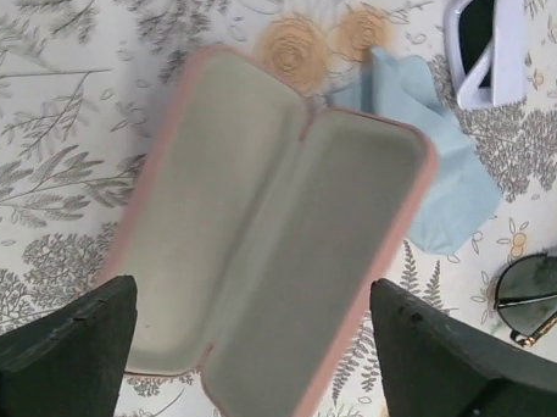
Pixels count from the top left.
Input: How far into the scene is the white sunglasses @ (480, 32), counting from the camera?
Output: The white sunglasses @ (480, 32) sits about 26.8 centimeters away.
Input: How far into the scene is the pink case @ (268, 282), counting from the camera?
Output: The pink case @ (268, 282) sits about 23.1 centimeters away.
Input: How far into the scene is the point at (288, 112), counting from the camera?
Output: The point at (288, 112) sits about 24.5 centimeters away.
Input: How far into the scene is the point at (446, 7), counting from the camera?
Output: The point at (446, 7) sits about 26.9 centimeters away.
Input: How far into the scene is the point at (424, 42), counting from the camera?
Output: The point at (424, 42) sits about 26.9 centimeters away.
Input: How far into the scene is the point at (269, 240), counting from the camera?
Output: The point at (269, 240) sits about 24.0 centimeters away.
